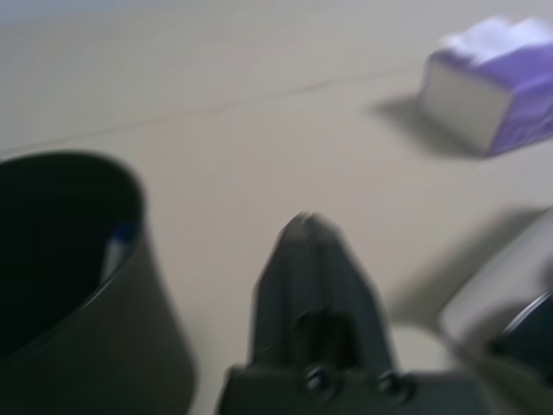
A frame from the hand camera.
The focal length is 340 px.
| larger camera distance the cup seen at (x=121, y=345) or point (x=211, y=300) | point (x=211, y=300) |
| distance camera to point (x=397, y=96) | 0.387 m |
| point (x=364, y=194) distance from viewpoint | 0.273 m |
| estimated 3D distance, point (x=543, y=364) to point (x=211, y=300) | 0.172 m |
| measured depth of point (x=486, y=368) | 0.167 m |
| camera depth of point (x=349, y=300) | 0.083 m |
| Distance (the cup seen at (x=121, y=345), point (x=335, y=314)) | 0.065 m |
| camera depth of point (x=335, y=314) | 0.079 m |
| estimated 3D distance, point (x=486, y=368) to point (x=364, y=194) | 0.144 m |
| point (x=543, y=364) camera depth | 0.149 m |
